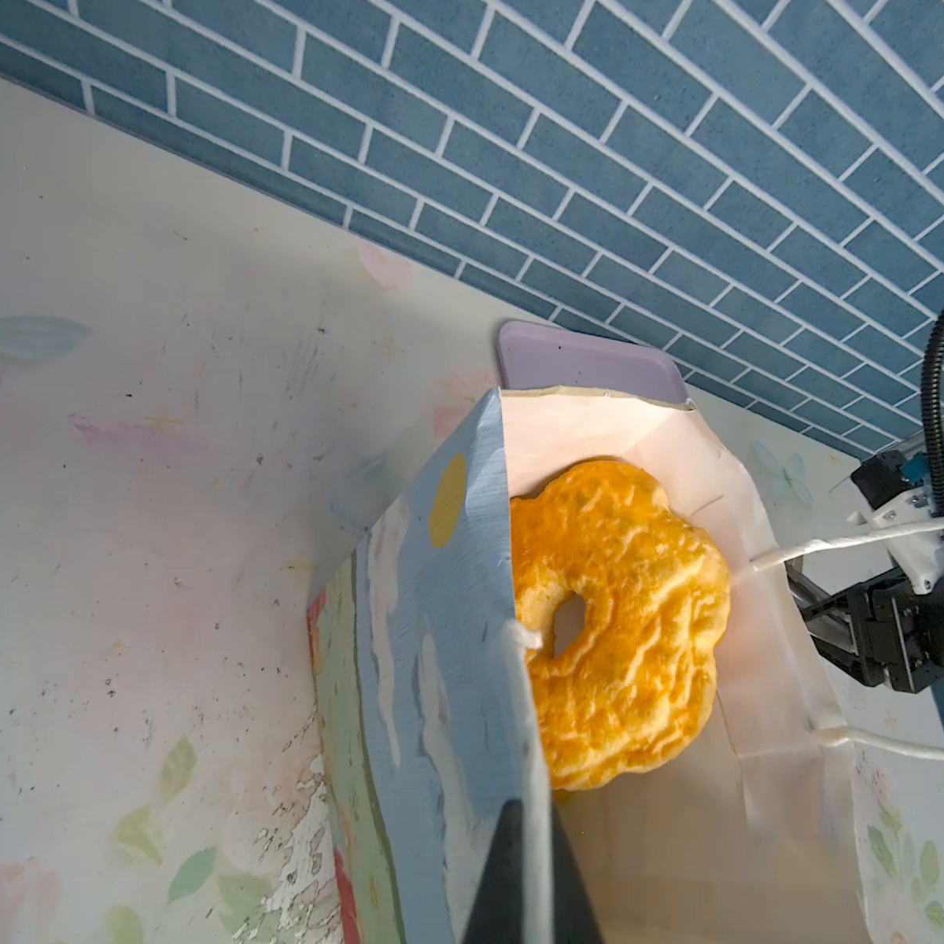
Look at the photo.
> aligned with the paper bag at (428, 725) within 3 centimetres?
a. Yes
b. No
b
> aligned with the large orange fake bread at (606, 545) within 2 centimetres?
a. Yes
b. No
b
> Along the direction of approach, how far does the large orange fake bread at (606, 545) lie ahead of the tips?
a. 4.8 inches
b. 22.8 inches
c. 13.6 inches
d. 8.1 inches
a
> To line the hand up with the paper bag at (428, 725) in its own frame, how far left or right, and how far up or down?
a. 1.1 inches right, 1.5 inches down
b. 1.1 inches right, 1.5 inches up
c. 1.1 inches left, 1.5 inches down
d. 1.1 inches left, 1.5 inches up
c
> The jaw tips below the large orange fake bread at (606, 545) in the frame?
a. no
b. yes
b
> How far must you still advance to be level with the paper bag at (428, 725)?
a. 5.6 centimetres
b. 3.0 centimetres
a
